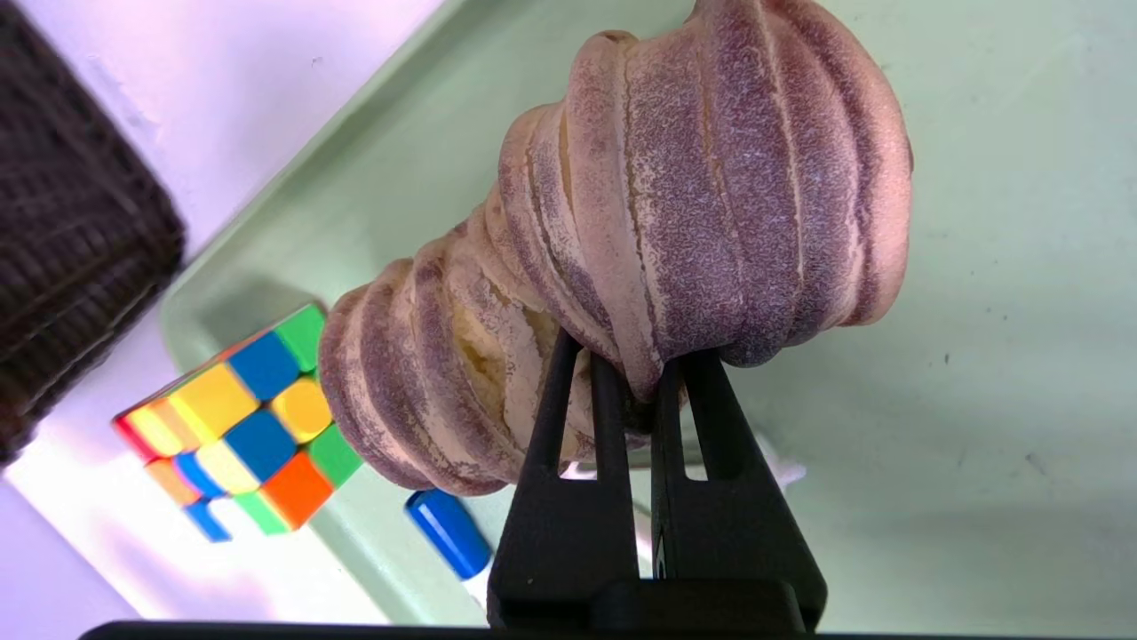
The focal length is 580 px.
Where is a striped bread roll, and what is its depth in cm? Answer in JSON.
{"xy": [710, 178], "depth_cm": 8.0}
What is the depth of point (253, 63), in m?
0.171
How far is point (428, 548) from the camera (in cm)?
25.5
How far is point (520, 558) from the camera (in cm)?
6.9
